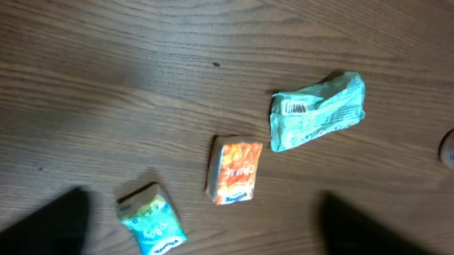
[request] Must the jaws be moved left so they line up with the orange packet near (235, 149)?
[reply] No.
[request] How far ahead of the fingertips is the orange packet near (235, 149), measured along the gripper's pointing direction?
[reply] ~17.7 centimetres.
[request] 50 centimetres forward along the gripper axis — would that still leave it short of the teal packet near (315, 111)?
[reply] No.
